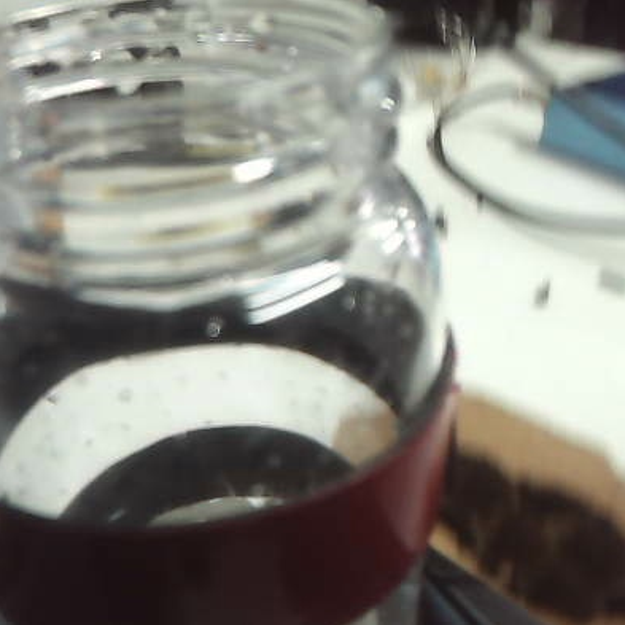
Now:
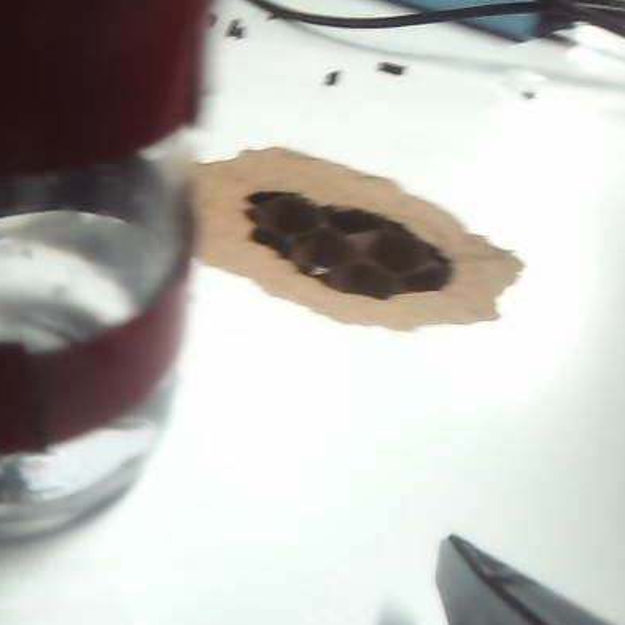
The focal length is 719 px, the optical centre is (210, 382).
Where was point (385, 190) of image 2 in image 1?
[592, 463]
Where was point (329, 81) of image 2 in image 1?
[541, 299]
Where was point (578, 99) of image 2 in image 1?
out of view
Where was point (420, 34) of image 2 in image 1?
out of view
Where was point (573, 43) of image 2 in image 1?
out of view
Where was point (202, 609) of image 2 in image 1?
out of view
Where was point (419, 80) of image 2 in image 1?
out of view
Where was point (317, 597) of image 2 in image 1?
out of view
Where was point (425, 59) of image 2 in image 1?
out of view
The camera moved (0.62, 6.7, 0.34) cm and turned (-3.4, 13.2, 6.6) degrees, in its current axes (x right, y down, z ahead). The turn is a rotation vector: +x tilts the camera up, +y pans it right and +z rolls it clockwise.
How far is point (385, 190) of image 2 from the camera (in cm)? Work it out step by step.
Match in image 1: (592, 463)
Lens distortion: small
Corrected for the turn = (592, 463) rotated by (3.4, -13.2, -6.6) degrees = (403, 383)
Disparity in y = 383 - 190 = 193 px
Pixels from centre = 383 - 382 = 1 px
Depth = (focal length * move down - pixels from centre * move ahead) / disparity = (719 * 6.7 - 1 * 0.34) / 193 = (4817.3 - 0.34) / 193 = 4816.96 / 193 = 25.0 cm
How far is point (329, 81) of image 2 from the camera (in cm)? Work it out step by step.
Match in image 1: (541, 299)
Lens distortion: small
Corrected for the turn = (541, 299) rotated by (3.4, -13.2, -6.6) degrees = (346, 237)
Disparity in y = 237 - 81 = 156 px
Pixels from centre = 237 - 382 = -145 px
Depth = (focal length * move down - pixels from centre * move ahead) / disparity = (719 * 6.7 - (-145) * 0.34) / 156 = (4817.3 - (-49.3)) / 156 = 4866.6 / 156 = 31.2 cm
